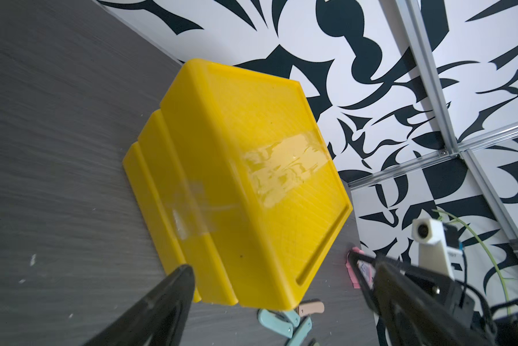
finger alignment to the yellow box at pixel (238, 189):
3 cm to the left; 1 cm up
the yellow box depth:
15 cm
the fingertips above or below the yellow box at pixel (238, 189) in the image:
below
